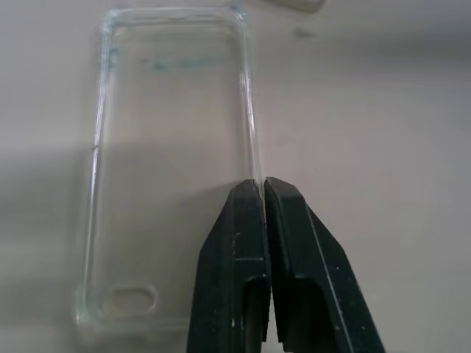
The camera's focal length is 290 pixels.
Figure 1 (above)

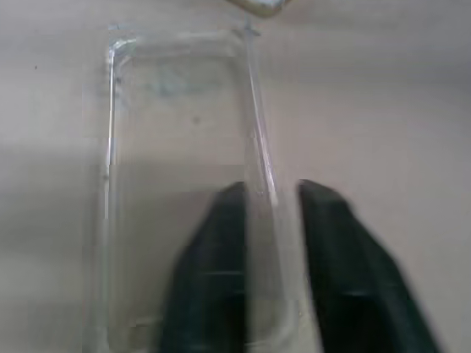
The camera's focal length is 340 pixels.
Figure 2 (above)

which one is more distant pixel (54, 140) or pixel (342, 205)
Pixel (54, 140) lies farther out.

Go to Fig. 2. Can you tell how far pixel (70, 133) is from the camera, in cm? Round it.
13 centimeters.

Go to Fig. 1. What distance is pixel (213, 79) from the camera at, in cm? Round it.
It's 12 centimeters away.

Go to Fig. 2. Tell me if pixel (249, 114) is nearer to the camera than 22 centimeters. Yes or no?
Yes.

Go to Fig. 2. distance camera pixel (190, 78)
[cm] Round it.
I'd estimate 14 centimeters.

